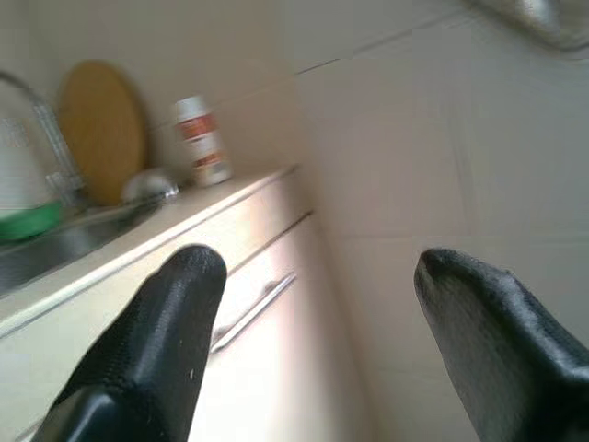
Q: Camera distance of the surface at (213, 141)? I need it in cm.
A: 59.9 centimetres
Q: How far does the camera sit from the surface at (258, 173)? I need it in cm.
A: 58.3 centimetres
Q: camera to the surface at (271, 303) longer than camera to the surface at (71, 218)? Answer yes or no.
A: no
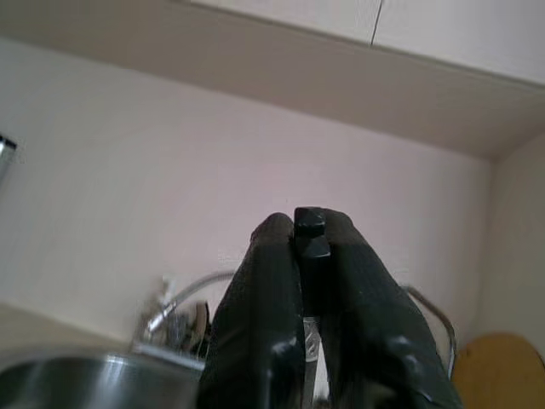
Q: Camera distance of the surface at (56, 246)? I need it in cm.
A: 89.3 centimetres
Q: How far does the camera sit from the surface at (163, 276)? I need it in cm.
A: 88.3 centimetres
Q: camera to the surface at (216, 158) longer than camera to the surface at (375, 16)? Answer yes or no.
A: yes
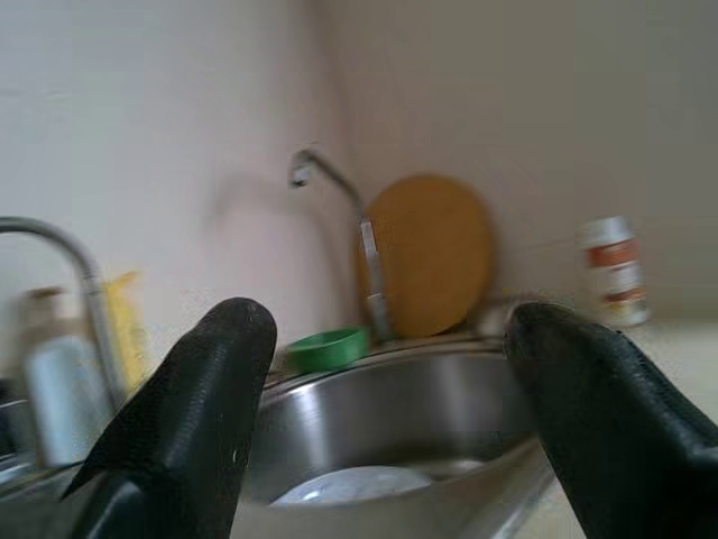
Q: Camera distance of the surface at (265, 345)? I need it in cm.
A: 9.8 centimetres
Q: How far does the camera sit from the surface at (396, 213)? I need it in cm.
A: 80.8 centimetres
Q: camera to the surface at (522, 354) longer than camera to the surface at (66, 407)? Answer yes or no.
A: no
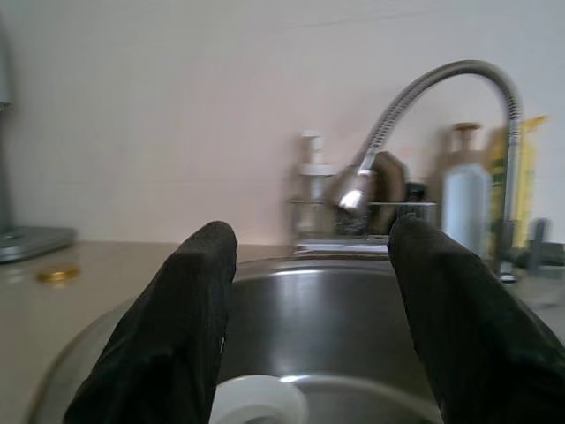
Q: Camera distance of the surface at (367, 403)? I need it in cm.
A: 44.9 centimetres
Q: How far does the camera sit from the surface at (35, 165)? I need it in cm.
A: 78.4 centimetres
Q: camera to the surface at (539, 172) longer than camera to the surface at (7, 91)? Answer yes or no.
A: no
